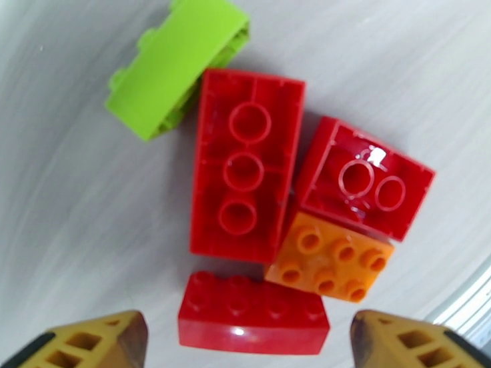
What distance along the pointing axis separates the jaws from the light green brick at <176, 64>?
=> 0.9 inches more.
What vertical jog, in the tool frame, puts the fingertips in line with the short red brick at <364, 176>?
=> The gripper should go 1.9 inches up.
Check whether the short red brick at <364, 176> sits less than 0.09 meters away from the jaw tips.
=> Yes
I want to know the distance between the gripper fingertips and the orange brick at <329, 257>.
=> 1.6 inches away.
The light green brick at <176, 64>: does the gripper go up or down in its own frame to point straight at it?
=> It's up in the gripper's frame.
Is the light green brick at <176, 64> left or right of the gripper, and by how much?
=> It comes to 0.8 inches to the left.
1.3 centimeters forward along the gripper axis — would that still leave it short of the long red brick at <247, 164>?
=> Yes
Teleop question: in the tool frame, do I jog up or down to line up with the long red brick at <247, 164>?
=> Go up.
